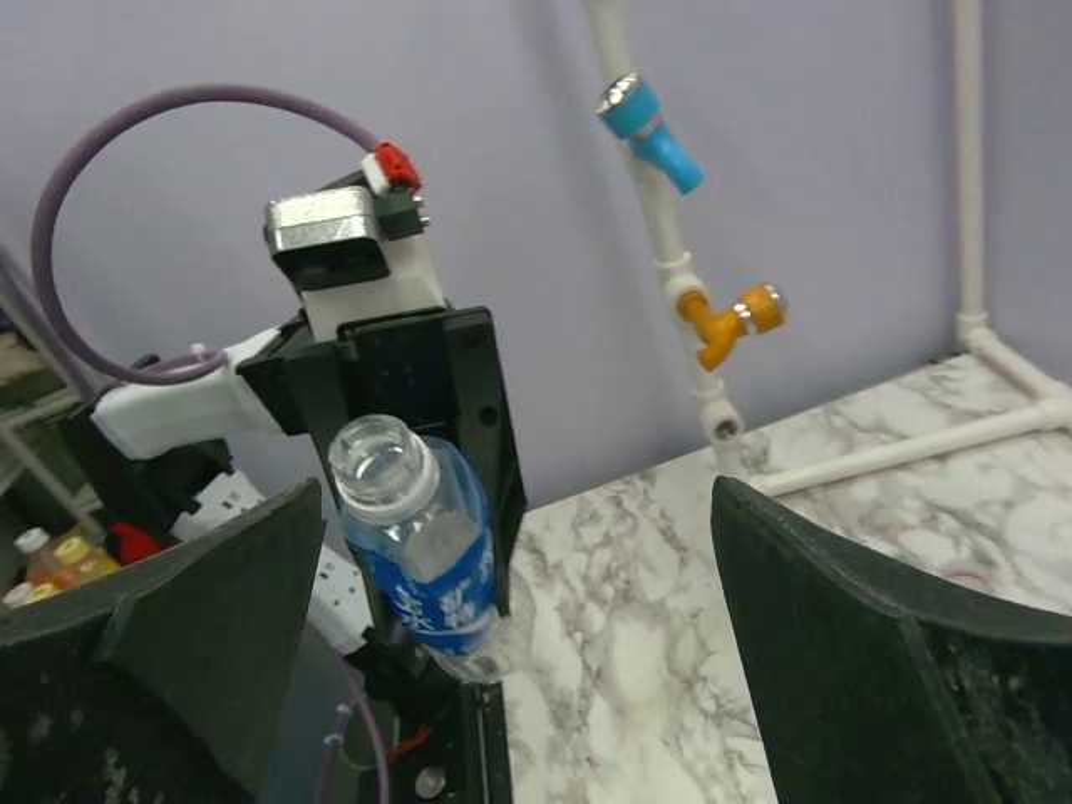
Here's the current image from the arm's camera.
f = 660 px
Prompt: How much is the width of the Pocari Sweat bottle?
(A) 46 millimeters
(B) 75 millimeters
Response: A

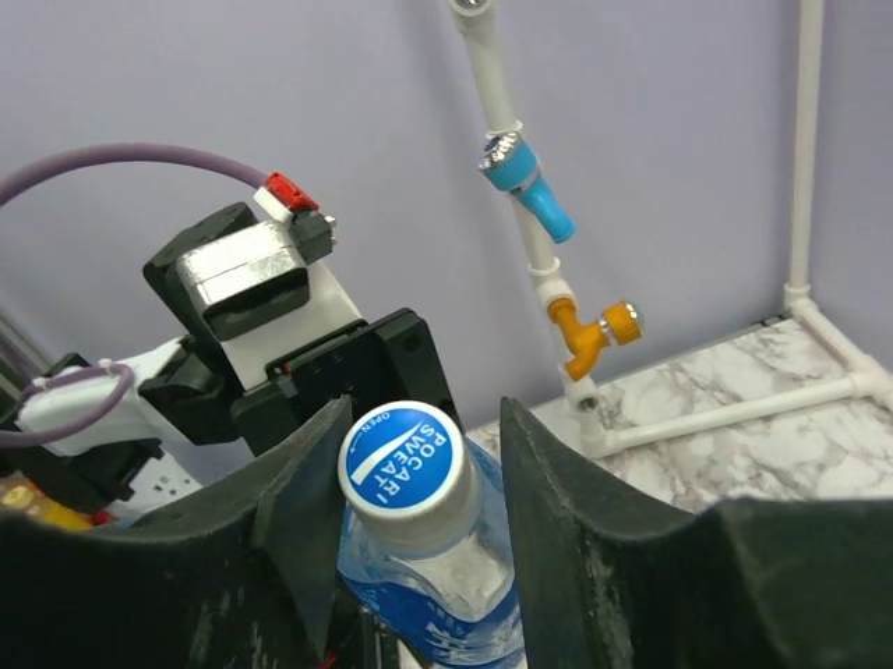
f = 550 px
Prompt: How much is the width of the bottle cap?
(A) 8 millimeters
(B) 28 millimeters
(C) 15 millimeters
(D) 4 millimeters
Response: B

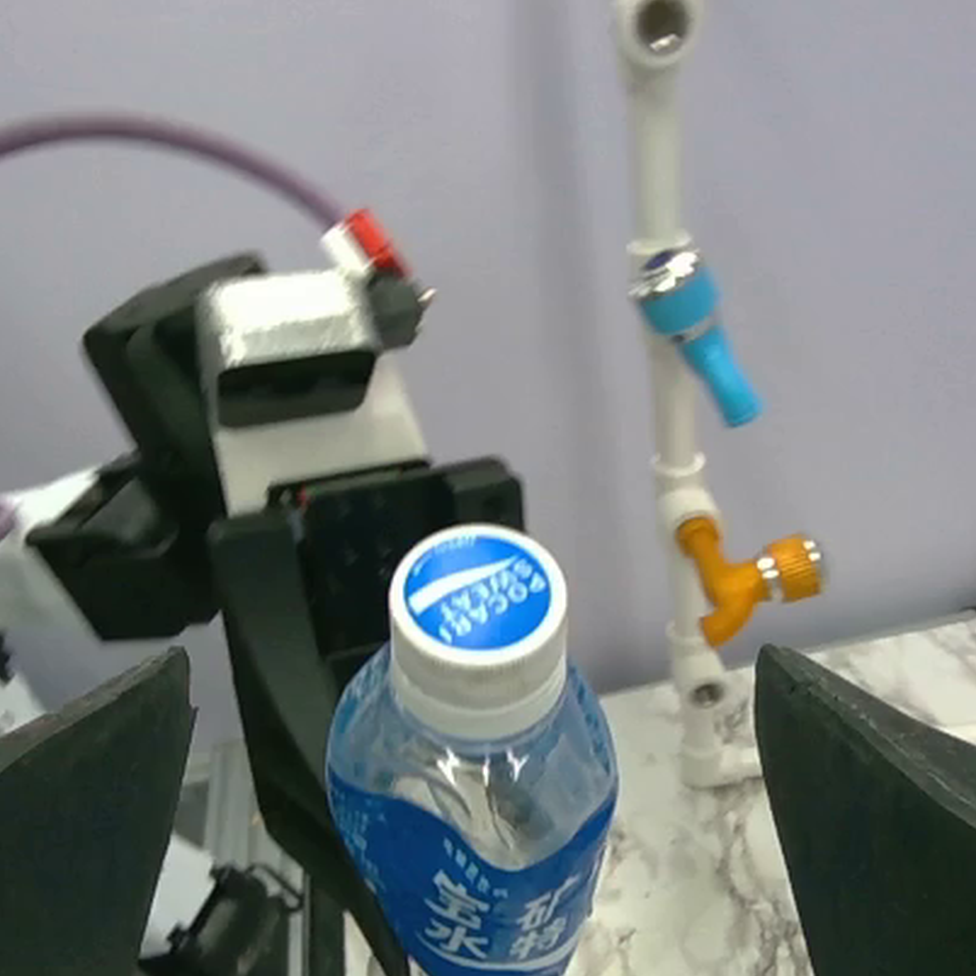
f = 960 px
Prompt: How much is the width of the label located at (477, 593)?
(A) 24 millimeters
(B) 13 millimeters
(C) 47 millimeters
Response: A

